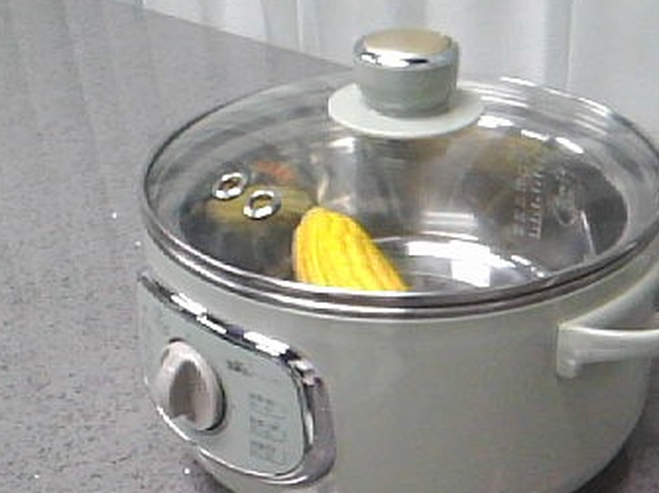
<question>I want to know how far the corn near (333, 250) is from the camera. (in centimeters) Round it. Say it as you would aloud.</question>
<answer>Forty-eight centimetres</answer>
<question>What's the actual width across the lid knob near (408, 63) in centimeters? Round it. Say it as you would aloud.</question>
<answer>Four centimetres</answer>
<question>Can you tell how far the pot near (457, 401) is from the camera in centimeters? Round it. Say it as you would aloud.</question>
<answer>Thirty-seven centimetres</answer>
